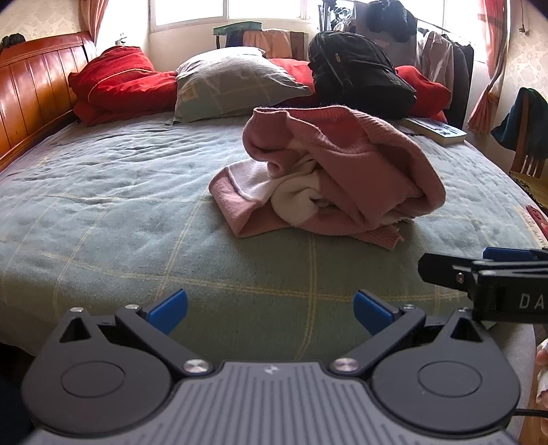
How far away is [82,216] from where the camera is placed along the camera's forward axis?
33.5 cm

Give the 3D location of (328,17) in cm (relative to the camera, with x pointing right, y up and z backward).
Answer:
(45.5, 169.5, -146.4)

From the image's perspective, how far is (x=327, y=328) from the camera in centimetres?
23.4

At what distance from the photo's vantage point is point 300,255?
0.287 m

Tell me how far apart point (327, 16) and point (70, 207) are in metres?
2.148

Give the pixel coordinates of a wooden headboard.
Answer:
[33, 89]

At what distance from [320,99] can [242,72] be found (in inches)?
10.92

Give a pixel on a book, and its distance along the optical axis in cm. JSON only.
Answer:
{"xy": [437, 130], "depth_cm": 71.6}

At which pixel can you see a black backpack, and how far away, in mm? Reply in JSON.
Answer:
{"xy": [356, 79], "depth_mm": 646}

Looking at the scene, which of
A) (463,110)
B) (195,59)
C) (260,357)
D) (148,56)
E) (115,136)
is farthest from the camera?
(148,56)

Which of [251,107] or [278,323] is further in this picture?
[251,107]

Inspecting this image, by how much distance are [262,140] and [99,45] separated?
5.847 ft

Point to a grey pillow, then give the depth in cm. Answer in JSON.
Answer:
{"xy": [233, 84], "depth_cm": 72.1}

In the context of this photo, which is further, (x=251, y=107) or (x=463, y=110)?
(x=463, y=110)

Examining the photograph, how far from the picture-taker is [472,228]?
0.333 m

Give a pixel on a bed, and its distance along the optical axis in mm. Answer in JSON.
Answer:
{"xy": [113, 219], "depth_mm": 328}

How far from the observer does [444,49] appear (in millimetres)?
1265

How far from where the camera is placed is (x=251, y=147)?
0.337 meters

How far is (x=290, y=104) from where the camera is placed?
31.82 inches

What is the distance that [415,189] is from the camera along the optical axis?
0.875 feet

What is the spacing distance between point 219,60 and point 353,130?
80.3 cm

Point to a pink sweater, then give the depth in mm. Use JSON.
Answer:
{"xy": [336, 171], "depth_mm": 270}

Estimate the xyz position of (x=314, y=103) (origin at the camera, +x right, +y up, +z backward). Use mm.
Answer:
(153, 449, -813)
